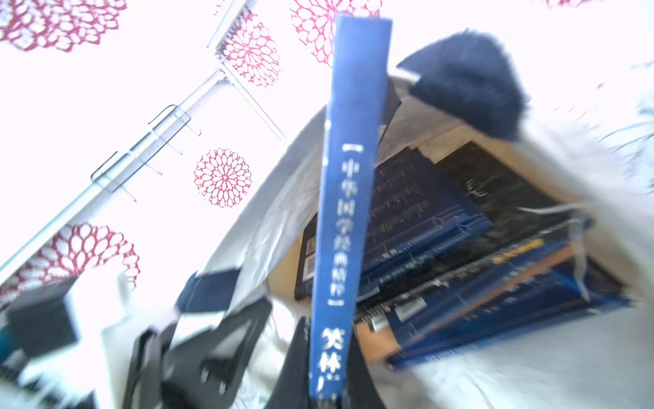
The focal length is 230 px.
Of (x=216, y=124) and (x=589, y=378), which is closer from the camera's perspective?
(x=589, y=378)

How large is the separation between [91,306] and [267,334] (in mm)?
118

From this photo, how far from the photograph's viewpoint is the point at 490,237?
20.7 centimetres

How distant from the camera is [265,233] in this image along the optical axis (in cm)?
14.1

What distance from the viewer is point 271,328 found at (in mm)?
198

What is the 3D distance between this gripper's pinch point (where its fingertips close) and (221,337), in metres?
0.12

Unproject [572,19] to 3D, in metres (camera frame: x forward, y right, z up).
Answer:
(0.330, 0.360, 0.244)

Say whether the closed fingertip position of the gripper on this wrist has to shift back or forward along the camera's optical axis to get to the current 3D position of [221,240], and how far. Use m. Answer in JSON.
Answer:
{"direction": "forward", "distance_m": 0.027}

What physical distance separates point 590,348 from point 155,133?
30.87 inches

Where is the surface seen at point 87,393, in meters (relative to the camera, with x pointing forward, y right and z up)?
(0.136, -0.141, -0.107)

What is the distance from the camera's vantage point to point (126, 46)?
54.8 centimetres

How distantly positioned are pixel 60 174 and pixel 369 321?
26.00 inches

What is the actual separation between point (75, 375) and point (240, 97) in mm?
735

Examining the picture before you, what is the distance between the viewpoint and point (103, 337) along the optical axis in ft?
0.45

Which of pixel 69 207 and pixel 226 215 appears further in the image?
pixel 226 215

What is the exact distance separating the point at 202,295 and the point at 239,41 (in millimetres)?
670

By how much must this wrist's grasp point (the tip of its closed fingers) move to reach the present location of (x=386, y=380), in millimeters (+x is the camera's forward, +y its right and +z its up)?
(148, 66, -128)

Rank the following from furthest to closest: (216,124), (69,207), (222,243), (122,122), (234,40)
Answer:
(216,124) → (234,40) → (122,122) → (69,207) → (222,243)

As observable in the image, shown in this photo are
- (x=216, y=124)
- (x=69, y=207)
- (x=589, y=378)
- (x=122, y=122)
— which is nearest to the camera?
(x=589, y=378)

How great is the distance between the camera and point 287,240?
6.57 inches

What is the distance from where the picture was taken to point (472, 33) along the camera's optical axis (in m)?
0.09

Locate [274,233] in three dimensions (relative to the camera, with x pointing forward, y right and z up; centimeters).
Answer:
(14.7, -3.2, -2.0)

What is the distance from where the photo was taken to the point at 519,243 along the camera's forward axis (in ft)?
0.62

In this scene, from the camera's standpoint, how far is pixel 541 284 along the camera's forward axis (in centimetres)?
20.8

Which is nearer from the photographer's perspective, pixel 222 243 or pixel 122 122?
pixel 222 243

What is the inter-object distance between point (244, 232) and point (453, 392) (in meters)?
0.24

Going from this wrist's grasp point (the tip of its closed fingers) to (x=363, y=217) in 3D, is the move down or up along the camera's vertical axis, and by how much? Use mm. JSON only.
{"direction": "up", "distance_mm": 47}
